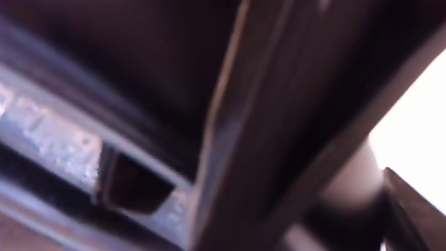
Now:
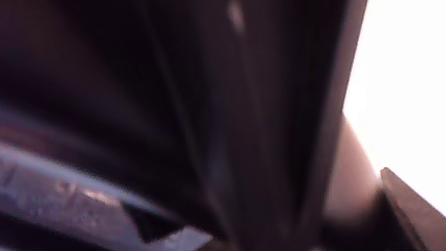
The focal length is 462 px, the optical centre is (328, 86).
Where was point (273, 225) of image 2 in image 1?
on the gripper
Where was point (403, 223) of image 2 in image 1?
on the gripper
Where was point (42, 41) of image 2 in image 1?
out of view
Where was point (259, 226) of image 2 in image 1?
on the gripper
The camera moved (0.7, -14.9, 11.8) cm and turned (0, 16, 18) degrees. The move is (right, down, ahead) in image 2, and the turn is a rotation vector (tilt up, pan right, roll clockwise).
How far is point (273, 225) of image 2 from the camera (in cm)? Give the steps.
Match in image 1: it moves with the camera, so can't triangulate
Estimated depth ≈ 8.7 cm
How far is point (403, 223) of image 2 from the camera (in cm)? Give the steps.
Match in image 1: it moves with the camera, so can't triangulate
Estimated depth ≈ 9.9 cm
